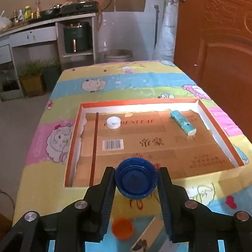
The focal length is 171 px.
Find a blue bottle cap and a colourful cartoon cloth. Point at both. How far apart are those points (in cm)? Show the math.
Blue bottle cap: pixel (136, 178), depth ~ 11.5 cm
Colourful cartoon cloth: pixel (113, 82), depth ~ 55.7 cm
Difference across the image ~ 20.4 cm
Depth difference = 55.7 - 11.5 = 44.2 cm
Total distance = sqrt(difference across the image**2 + depth difference**2) = sqrt(20.4**2 + 44.2**2) = 48.7 cm
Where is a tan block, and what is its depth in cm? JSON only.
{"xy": [145, 238], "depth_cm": 18.5}
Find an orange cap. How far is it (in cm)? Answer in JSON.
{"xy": [122, 227], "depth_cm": 20.2}
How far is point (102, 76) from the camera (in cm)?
59.7
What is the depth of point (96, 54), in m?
1.447
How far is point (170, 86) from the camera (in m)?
0.544
